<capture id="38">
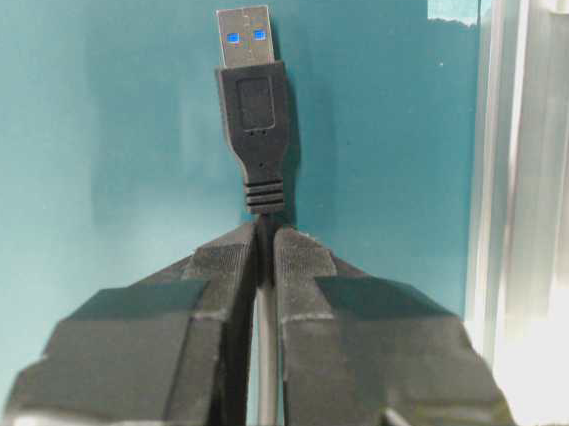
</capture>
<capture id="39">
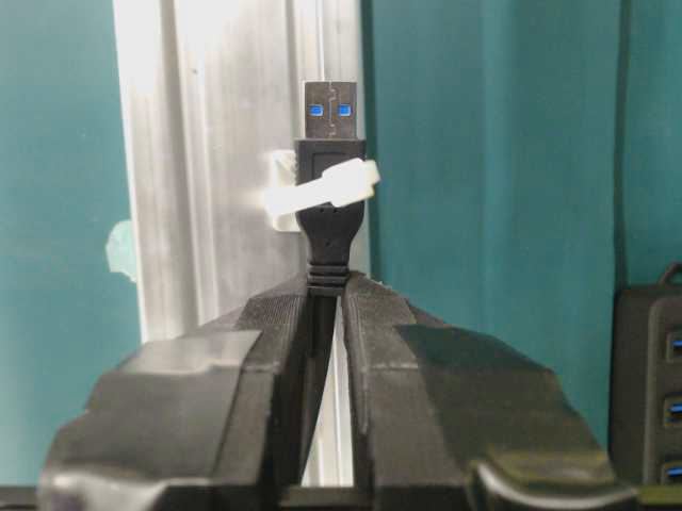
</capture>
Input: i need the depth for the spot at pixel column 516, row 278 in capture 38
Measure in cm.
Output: Roughly 14.2 cm from the viewpoint.
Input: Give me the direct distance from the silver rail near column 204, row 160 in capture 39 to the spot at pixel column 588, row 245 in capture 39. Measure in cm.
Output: Roughly 12.5 cm.
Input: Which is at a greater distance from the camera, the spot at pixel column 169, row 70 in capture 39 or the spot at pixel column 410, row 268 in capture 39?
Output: The spot at pixel column 410, row 268 in capture 39, I'd say.
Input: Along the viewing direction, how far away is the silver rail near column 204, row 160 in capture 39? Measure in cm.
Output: The silver rail near column 204, row 160 in capture 39 sits about 18.6 cm away.
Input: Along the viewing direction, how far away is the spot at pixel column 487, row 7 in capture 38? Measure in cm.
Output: 14.3 cm from the camera.
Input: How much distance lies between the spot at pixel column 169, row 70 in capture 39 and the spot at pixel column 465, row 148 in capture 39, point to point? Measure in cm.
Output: My estimate is 8.9 cm.
